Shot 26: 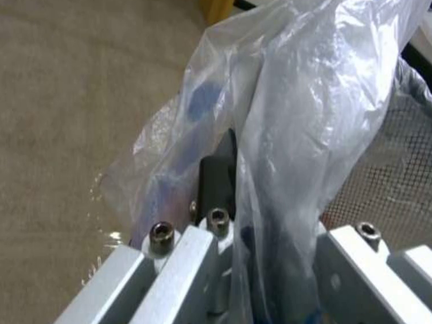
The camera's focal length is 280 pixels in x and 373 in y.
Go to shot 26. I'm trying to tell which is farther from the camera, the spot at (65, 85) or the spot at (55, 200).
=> The spot at (65, 85).
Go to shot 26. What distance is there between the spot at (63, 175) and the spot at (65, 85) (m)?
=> Approx. 0.254 m.
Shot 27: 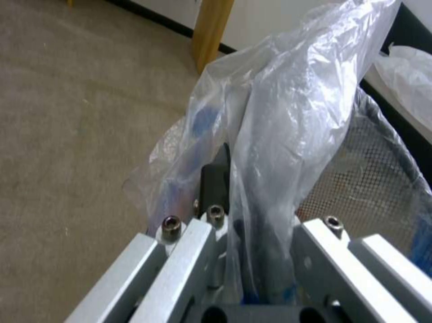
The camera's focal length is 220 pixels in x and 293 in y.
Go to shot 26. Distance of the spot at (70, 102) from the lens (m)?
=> Approx. 0.754 m.
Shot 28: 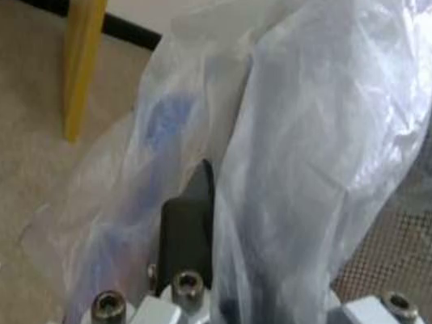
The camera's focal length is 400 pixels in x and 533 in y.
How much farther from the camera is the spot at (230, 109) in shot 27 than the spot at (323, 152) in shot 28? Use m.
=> 0.029 m.
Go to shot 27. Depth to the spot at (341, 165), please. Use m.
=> Approx. 0.190 m.
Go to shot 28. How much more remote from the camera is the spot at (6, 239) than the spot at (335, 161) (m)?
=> Approx. 0.544 m.
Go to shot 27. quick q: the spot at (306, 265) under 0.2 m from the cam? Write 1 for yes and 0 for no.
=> 1
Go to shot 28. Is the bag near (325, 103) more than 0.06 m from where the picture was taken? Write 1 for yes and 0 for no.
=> 1
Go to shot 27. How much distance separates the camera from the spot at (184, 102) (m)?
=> Approx. 1.064 m.
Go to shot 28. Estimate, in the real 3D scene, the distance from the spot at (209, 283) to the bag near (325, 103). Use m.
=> Approx. 0.044 m.
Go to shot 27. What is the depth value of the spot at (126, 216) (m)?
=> Approx. 0.609 m.
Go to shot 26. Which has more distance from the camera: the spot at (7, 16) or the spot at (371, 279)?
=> The spot at (7, 16).
